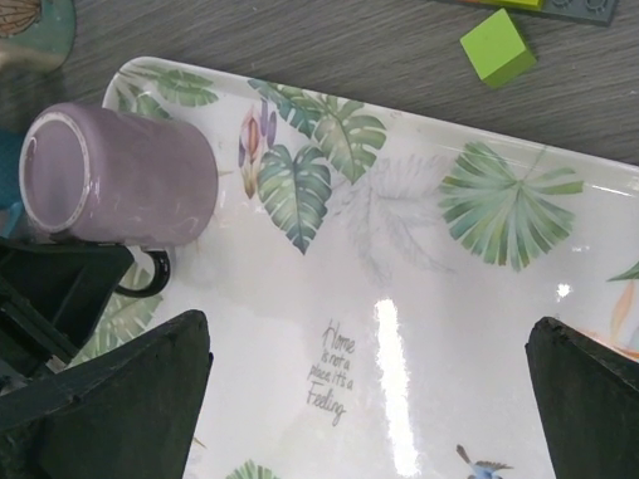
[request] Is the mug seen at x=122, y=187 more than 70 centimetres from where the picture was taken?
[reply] Nope
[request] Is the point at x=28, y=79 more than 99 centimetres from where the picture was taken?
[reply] Nope
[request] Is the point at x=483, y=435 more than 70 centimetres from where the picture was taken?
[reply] Nope
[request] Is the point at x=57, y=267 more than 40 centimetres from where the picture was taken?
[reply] Nope
